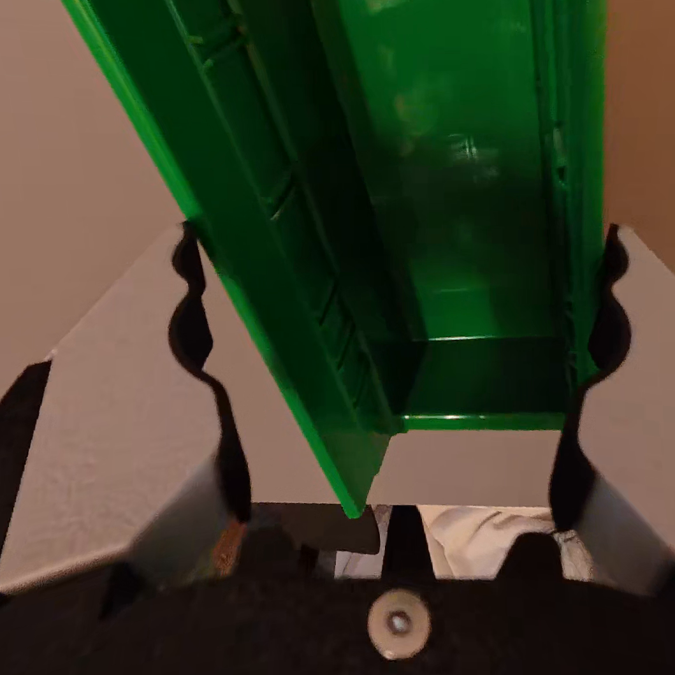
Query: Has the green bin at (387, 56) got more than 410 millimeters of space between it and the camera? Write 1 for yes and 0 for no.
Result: 0
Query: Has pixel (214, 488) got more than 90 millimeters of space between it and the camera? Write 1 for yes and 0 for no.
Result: 0
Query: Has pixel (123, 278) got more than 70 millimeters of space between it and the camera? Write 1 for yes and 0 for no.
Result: 1
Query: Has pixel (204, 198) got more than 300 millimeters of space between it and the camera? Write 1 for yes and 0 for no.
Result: 0
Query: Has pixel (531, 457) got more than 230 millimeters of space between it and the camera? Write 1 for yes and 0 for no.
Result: 1
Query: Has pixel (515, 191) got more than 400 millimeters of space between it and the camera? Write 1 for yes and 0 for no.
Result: 0
